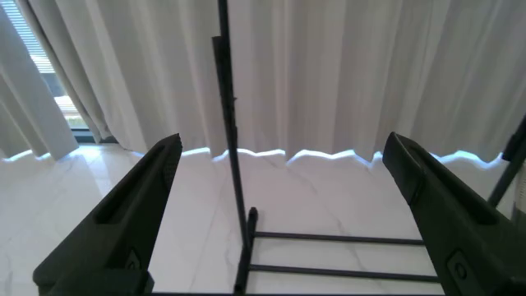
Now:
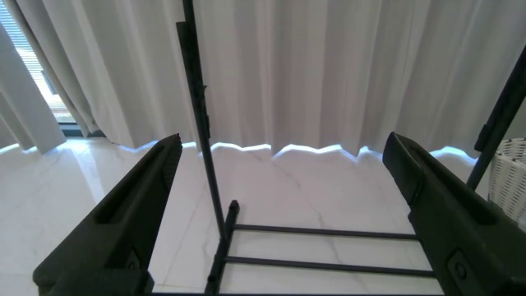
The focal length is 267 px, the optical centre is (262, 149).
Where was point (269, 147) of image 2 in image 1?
[282, 153]
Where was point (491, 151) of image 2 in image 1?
[520, 160]
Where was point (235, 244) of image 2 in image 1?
[257, 252]
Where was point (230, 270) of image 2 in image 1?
[254, 278]
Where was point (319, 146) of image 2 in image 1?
[332, 152]
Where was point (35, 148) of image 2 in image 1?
[49, 154]
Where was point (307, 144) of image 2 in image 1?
[321, 149]
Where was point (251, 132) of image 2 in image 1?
[265, 138]
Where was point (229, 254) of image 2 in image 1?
[252, 262]
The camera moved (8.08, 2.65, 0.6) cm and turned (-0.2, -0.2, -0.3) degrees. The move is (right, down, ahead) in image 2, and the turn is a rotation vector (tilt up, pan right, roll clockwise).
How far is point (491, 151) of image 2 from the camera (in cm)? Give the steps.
Same point in image 1: (520, 160)
Lens distortion: small
Without the rotation = (520, 160) rotated by (0.2, 0.2, 0.3) degrees = (522, 160)
Parallax in x = 522 − 491 = 31 px
Pixels from centre = 522 − 262 = 260 px
Depth = (focal length × move right − pixels from centre × move ahead) ÷ parallax = (267 × 8.08 − 260 × 0.6) ÷ 31 = (2157.36 − 156) ÷ 31 = 2001.36 ÷ 31 = 64.6 cm
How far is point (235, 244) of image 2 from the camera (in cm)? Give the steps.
Same point in image 1: (257, 252)
Lens distortion: small
Without the rotation = (257, 252) rotated by (0.2, 0.2, 0.3) degrees = (257, 251)
Parallax in x = 257 − 235 = 22 px
Pixels from centre = 257 − 262 = -5 px
Depth = (focal length × move right − pixels from centre × move ahead) ÷ parallax = (267 × 8.08 − (-5) × 0.6) ÷ 22 = (2157.36 − (-3)) ÷ 22 = 2160.36 ÷ 22 = 98.2 cm
